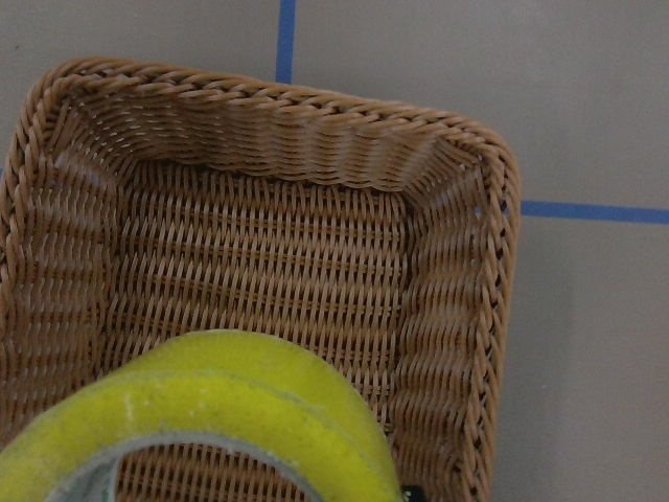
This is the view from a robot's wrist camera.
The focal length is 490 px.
**Question:** what is distance of the spot at (41, 476) to the camera
(Unit: cm) Format: JSON
**Answer:** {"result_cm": 10.6}

**Question:** distance camera the spot at (70, 84)
(Unit: cm) Format: JSON
**Answer:** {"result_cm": 23.2}

**Question:** Next, the distance between the spot at (41, 476) and the spot at (452, 46). (Unit: cm) Format: JSON
**Answer:** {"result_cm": 31.1}

**Question:** Is the gap between the camera and the spot at (452, 46) smaller than 10 cm? Format: JSON
**Answer:** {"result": false}

